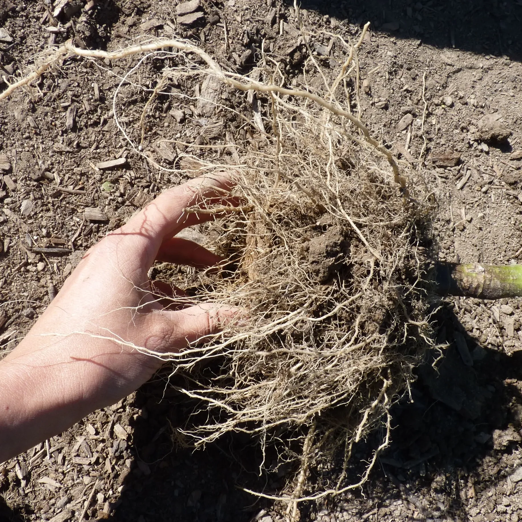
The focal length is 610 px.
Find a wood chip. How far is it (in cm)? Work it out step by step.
Pixel: (50, 250)
Opposite edges: (30, 250), (71, 251)
Size in pixels = sqrt((71 - 30)**2 + (251 - 250)**2) = 41 px
Real size ~ 2.8 cm
Depth = focal length * real size / size in pixels = 610 * 2.8 / 41 = 41.7 cm
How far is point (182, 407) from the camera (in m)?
0.410
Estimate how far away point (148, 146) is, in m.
0.431
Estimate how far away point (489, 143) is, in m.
0.457
